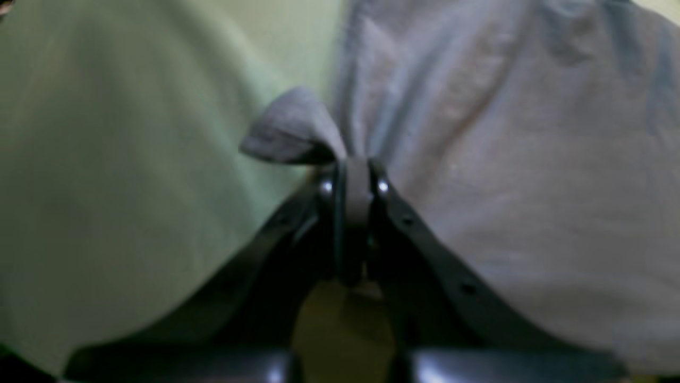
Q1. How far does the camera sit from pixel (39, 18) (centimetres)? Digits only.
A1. 24.3

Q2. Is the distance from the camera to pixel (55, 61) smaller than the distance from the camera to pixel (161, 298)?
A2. No

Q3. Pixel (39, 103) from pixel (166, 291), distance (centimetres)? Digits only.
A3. 18.5

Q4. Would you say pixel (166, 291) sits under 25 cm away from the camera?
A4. Yes

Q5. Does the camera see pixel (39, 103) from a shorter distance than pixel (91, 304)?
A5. No

